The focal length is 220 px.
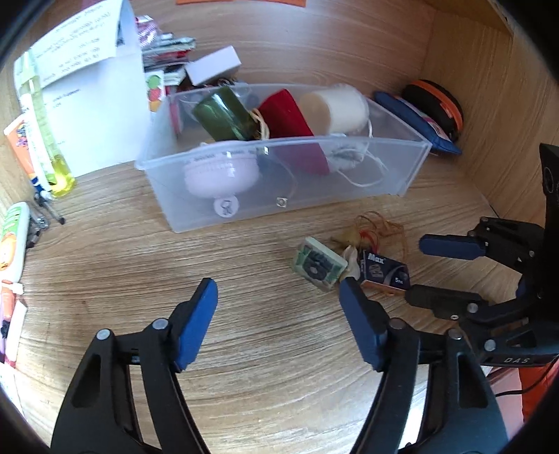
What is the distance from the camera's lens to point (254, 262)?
6.17 inches

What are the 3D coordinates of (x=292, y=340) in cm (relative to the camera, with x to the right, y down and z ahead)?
(0.9, 7.2, 12.2)

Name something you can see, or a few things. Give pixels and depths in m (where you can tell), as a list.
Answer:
- white box (213,65): 0.219 m
- clear plastic bin (395,157)
- small green block (320,267): 0.141 m
- blue pouch (419,122): 0.293 m
- yellow bottle (52,154)
- black-orange case (437,101): 0.278 m

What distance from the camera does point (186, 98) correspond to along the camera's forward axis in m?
0.207

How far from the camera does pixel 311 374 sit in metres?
0.107

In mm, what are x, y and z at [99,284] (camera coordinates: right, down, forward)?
(-145, 47, 123)

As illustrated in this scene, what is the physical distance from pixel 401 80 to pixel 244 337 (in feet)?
1.853

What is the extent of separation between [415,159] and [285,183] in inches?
5.62

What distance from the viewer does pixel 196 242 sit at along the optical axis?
0.162 metres

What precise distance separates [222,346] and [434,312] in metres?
0.136

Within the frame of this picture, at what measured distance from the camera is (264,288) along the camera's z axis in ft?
0.472

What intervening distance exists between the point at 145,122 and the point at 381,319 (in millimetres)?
293

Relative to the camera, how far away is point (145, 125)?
0.672 feet

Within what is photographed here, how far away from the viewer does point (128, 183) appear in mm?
199

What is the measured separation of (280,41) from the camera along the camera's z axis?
263 millimetres

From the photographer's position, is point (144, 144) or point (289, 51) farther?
point (289, 51)

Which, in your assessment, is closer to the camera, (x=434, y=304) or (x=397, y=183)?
(x=434, y=304)

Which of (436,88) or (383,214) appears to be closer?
(383,214)
